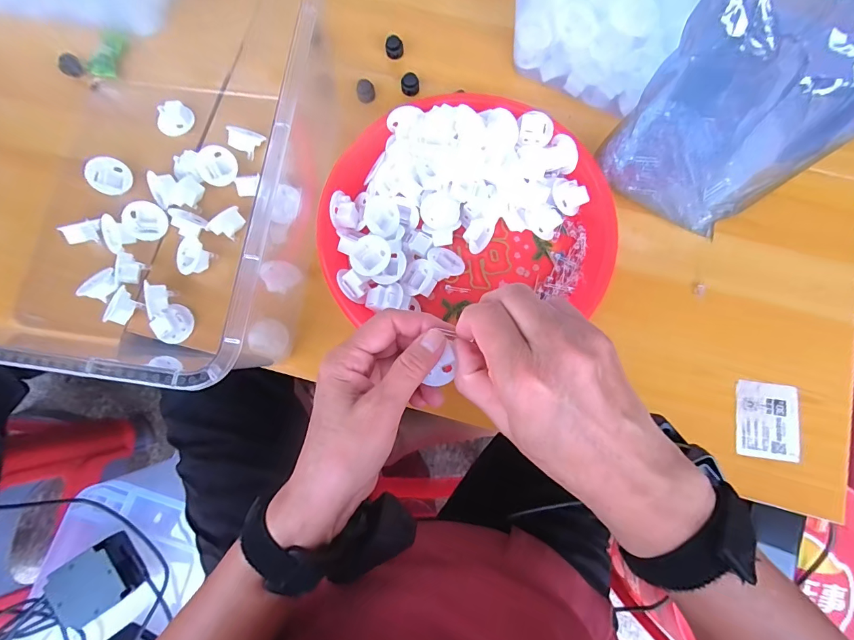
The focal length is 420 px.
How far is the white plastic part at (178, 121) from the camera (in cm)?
39.3
